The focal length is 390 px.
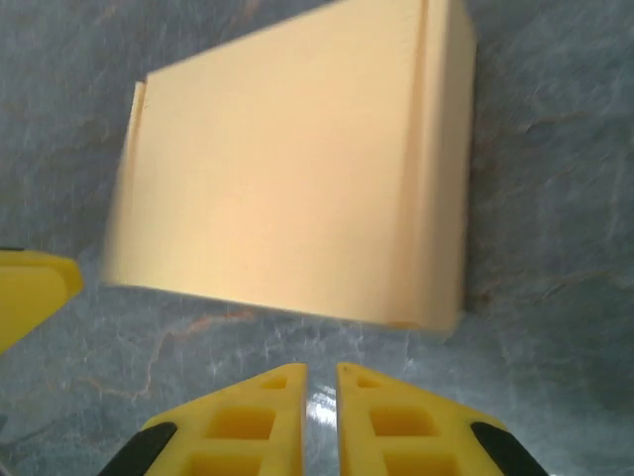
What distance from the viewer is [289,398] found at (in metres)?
0.073

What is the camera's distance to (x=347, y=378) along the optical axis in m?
0.081

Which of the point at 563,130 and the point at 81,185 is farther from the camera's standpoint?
the point at 81,185

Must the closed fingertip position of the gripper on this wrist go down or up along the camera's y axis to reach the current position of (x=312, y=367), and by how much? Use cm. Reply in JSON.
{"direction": "down", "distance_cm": 2.3}

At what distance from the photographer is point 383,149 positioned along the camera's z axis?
10.8cm

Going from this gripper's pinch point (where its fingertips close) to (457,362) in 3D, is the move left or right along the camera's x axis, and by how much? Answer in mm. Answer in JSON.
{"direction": "right", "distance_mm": 48}

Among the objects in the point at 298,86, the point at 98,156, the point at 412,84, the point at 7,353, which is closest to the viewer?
the point at 412,84

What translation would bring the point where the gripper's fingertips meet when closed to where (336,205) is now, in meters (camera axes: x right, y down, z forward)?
(0.004, -0.044, 0.021)

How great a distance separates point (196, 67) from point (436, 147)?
4.42 inches

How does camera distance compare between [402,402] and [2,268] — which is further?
[2,268]

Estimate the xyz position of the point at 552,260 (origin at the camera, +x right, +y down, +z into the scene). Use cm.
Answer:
(7.4, 0.8, 12.2)

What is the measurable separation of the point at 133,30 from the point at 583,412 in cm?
33.7

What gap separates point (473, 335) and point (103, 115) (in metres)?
0.300

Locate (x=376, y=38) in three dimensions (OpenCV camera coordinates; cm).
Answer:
(1.7, -5.8, 11.4)

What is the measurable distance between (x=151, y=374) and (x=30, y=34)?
38.3 centimetres

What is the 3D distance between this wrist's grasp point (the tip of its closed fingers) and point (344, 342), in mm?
70

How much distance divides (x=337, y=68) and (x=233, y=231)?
6.4cm

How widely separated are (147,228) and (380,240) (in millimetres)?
112

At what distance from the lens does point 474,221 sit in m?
0.137

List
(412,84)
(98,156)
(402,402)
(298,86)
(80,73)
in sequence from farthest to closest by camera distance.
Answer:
(80,73) > (98,156) > (298,86) > (412,84) > (402,402)

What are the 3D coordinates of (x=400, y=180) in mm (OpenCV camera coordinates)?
(21, -14, 105)

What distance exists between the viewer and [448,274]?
0.121 metres

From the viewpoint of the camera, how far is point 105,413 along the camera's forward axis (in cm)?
26.3

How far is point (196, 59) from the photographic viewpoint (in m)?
0.163

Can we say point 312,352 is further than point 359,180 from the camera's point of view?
Yes

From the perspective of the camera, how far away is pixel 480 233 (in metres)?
0.135

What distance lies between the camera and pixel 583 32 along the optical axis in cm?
12.2
